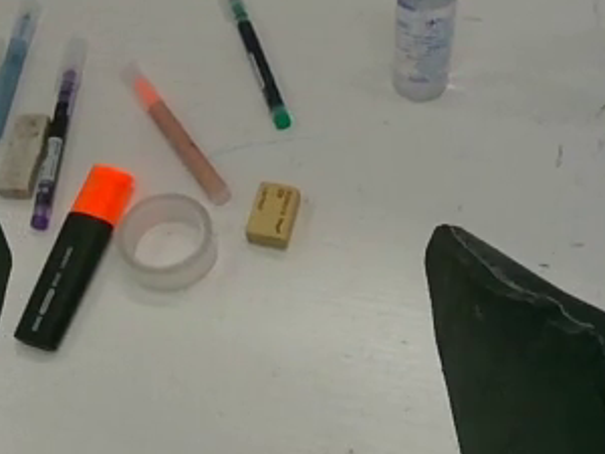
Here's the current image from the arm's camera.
**quick q: the small tan block at pixel x=273, y=214 under 0.23 m from the cam?**
no

**Say how far the orange cap at pixel x=105, y=192 is from the small tan block at pixel x=273, y=214. (Unit: m) A rough figure will do.**
~0.09 m

**Distance from camera to the pink pen at pixel x=178, y=132: does it exceed 1 m?**
no

**Tell me the distance from the camera to the orange cap at pixel x=105, y=192. (Unit: m) A rough figure will do.**
~0.43 m

**what is distance of the green pen at pixel x=253, y=51 to the camera
(Unit: m) A rough figure will do.**
~0.49 m

**depth of the small grey block at pixel x=25, y=154
(Unit: m) A rough figure will do.**
~0.45 m

